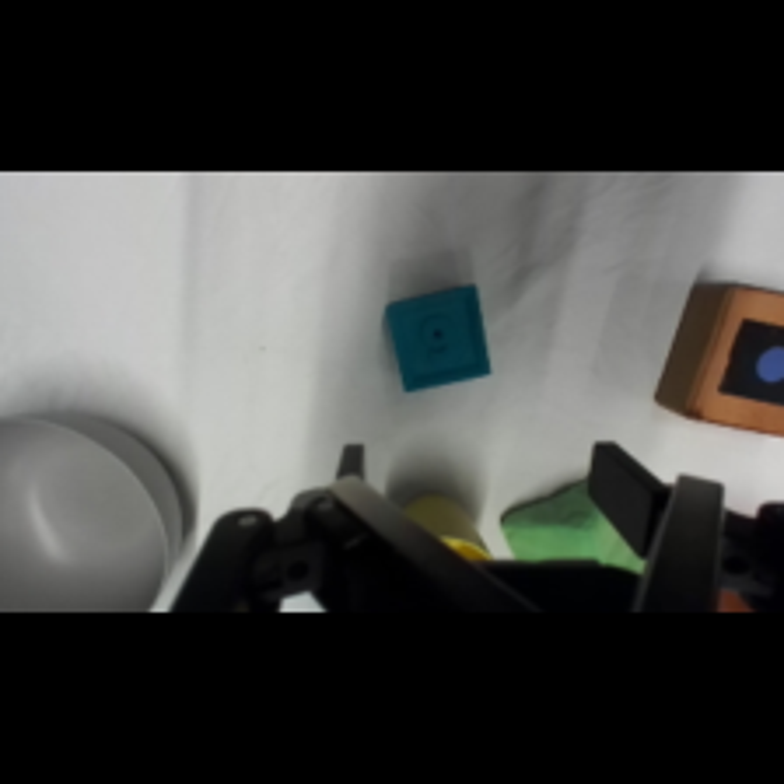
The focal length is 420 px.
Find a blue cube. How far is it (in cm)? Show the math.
Position in the image: (439, 337)
Edge pixels: (430, 294), (449, 383)
Apparent size = √((449 − 430)² + (383 − 294)²) = 91 px
Real size ≈ 5.6 cm
Depth = focal length × real size / apparent size = 420 × 5.6 / 91 = 25.8 cm
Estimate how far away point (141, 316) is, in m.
0.309
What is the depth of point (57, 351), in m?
0.315
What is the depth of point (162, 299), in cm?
30.5
